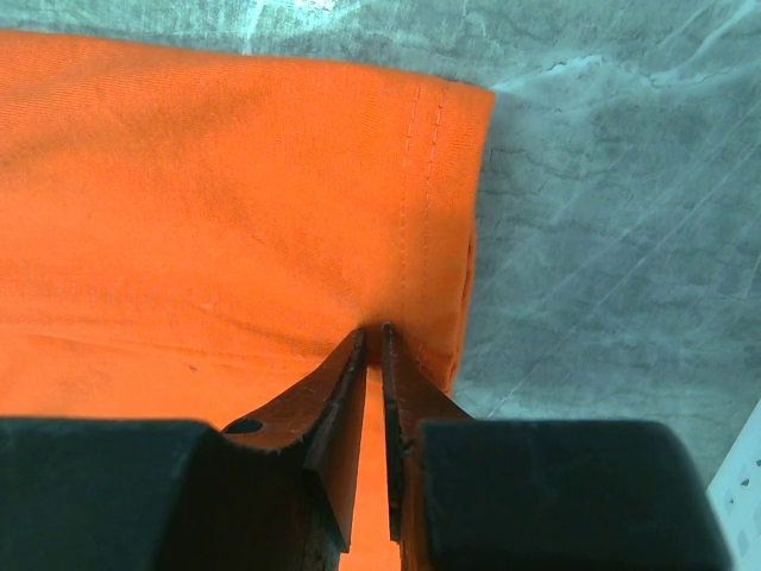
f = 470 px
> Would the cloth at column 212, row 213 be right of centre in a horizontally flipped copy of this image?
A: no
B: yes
B
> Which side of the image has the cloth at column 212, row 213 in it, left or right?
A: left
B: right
A
